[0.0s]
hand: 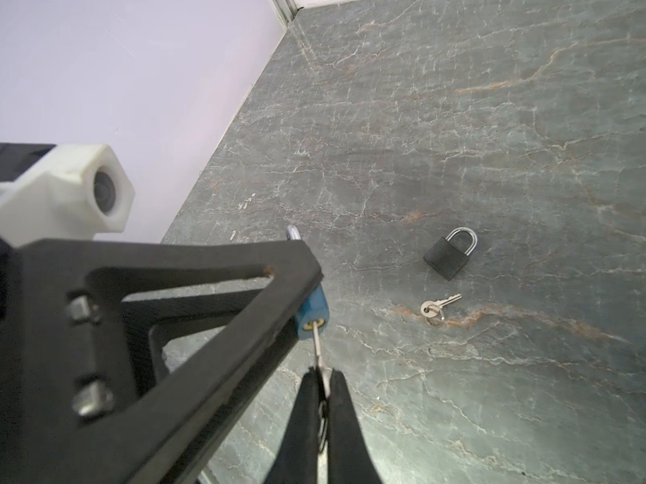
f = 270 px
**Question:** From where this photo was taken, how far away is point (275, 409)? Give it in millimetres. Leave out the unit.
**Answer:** 304

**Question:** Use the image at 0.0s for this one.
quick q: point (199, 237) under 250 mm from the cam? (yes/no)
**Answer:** no

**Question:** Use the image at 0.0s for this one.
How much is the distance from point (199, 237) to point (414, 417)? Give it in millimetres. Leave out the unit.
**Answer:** 395

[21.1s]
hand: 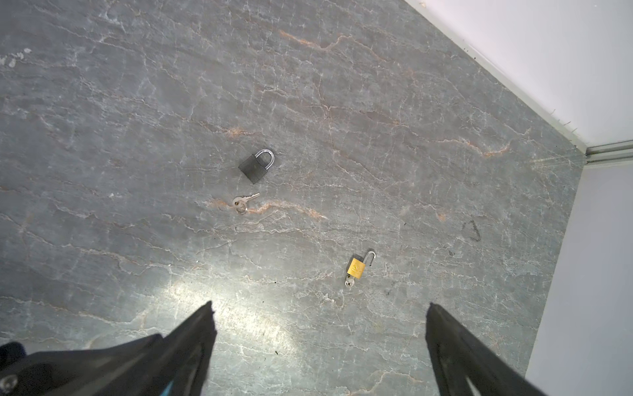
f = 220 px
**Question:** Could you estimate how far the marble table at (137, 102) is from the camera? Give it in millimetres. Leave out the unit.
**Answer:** 301

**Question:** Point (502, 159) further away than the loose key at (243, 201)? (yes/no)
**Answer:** yes

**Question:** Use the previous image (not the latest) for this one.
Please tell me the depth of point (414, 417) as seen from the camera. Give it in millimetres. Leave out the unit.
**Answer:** 247

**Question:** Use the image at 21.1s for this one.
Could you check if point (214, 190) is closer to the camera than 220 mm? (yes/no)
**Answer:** no

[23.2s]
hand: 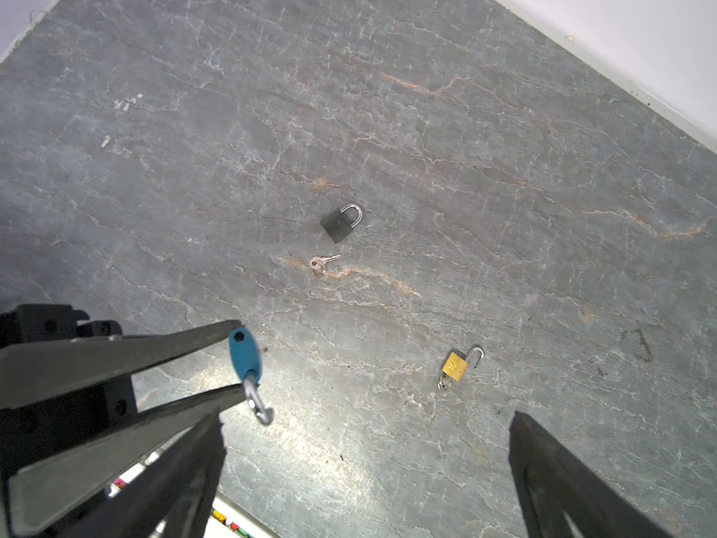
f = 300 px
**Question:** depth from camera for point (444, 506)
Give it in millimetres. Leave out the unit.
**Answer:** 357

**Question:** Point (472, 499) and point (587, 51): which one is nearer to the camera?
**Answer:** point (472, 499)

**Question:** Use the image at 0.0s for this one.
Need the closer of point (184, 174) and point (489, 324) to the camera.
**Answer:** point (489, 324)

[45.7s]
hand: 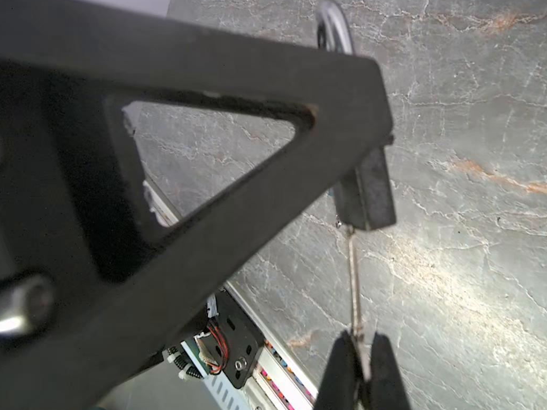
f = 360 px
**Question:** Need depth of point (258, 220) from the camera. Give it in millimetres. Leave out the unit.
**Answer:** 66

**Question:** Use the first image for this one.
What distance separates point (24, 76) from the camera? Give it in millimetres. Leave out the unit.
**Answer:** 351

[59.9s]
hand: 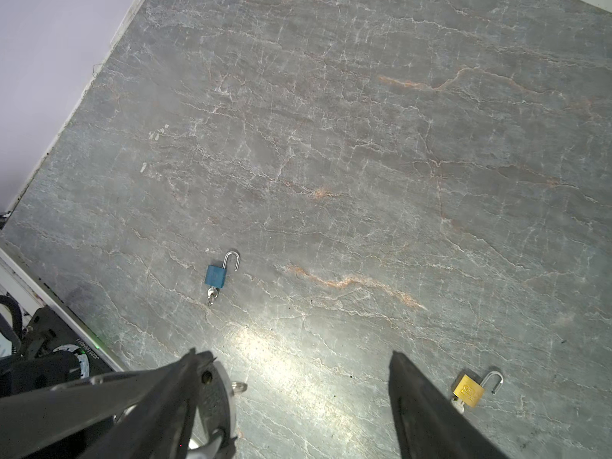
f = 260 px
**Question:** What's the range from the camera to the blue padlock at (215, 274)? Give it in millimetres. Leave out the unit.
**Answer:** 344

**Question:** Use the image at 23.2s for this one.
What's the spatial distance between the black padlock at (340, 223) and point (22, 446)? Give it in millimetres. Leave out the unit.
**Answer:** 297

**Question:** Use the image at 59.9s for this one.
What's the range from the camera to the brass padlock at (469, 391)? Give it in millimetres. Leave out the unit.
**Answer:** 301

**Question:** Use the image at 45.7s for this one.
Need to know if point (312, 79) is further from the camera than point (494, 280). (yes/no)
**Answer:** no

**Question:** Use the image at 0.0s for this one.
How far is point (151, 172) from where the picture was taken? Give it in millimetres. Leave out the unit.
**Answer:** 494

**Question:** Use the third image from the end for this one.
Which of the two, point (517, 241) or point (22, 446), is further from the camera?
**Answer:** point (517, 241)

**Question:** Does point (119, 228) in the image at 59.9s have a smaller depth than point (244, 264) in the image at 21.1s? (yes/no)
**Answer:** no

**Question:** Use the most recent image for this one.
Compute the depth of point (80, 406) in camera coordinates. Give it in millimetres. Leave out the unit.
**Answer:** 102

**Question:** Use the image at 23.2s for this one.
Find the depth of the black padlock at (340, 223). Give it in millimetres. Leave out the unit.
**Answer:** 372

